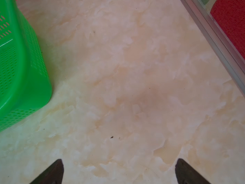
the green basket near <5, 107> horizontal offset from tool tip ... Left 13.9cm.
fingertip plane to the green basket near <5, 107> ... 6.1cm.
